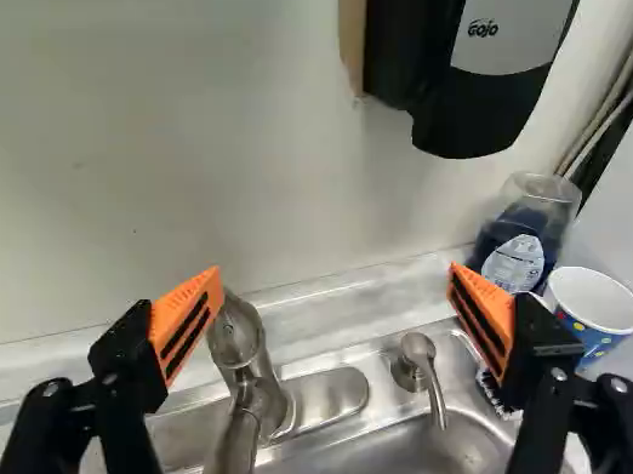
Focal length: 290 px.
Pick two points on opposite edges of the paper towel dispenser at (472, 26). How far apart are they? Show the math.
Real size ≈ 13.3 cm
Edge pixels: (366, 21), (564, 32)
Size in the image = sqrt((564 - 366)^2 + (32 - 21)^2) = 198 px
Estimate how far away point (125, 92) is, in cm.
21.5
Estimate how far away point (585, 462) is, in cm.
30.3
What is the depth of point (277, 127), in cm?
26.2
